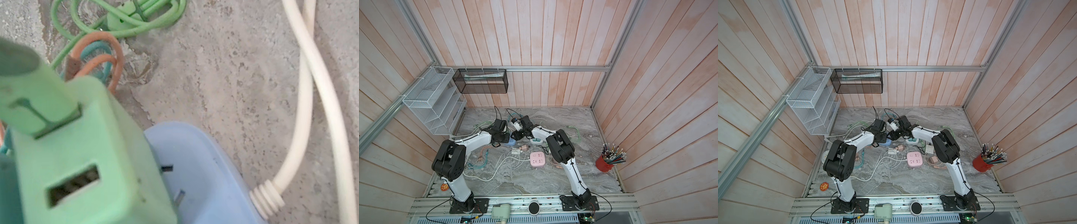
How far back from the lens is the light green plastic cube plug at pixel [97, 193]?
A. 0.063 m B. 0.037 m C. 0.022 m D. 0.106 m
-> A. 0.063 m
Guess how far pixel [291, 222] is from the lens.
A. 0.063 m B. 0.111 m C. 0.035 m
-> B. 0.111 m
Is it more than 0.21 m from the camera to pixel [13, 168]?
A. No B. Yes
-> A. No
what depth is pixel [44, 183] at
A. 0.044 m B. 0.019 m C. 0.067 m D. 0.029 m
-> C. 0.067 m
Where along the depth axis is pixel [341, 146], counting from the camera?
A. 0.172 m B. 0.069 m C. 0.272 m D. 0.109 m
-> D. 0.109 m
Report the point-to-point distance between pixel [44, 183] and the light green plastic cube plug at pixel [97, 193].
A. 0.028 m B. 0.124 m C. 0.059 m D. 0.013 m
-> D. 0.013 m
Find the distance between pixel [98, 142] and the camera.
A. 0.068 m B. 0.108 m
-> A. 0.068 m
